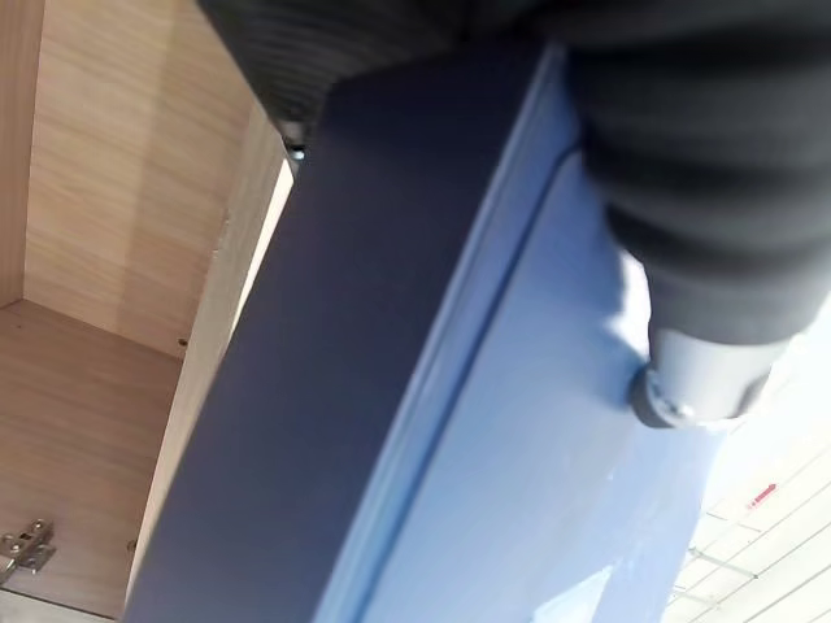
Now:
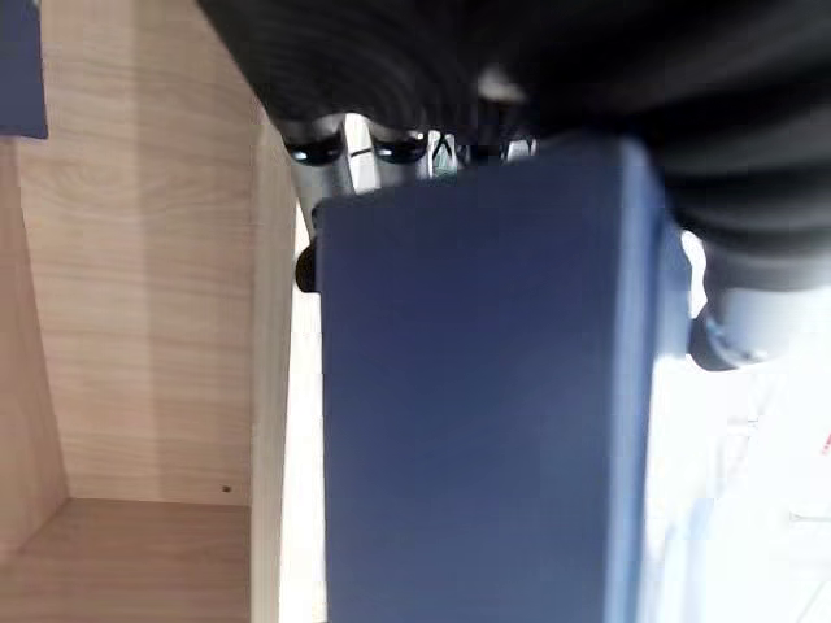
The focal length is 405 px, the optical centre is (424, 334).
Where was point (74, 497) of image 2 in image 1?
[27, 299]
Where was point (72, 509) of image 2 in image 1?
[21, 309]
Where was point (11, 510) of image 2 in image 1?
out of view
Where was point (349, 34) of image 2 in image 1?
on the gripper
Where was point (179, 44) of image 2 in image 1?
out of view
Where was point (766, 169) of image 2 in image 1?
on the gripper
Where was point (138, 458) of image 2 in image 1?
[101, 282]
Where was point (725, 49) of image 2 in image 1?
on the gripper
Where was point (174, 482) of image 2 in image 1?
[132, 318]
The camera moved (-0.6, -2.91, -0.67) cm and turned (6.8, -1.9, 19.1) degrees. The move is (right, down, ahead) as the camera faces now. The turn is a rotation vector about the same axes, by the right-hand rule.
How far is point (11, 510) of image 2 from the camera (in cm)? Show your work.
Match in image 1: out of view, so can't triangulate
Depth by eye ≈ 37.6 cm
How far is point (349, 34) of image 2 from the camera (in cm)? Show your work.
Match in image 1: it moves with the camera, so can't triangulate
Depth by eye ≈ 5.9 cm
